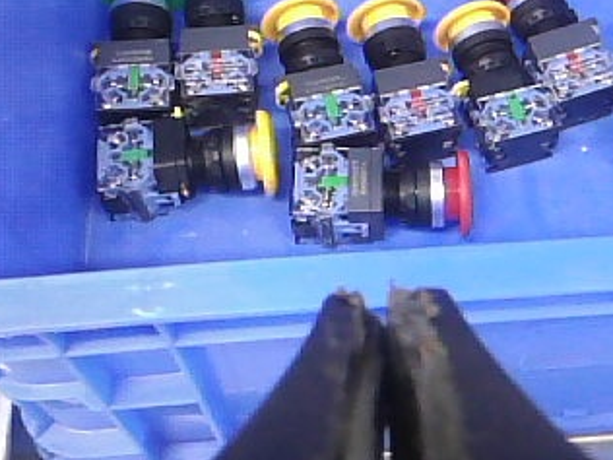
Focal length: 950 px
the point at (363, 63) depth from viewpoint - 0.453 m.
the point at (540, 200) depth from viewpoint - 0.422 m.
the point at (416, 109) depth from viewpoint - 0.414 m.
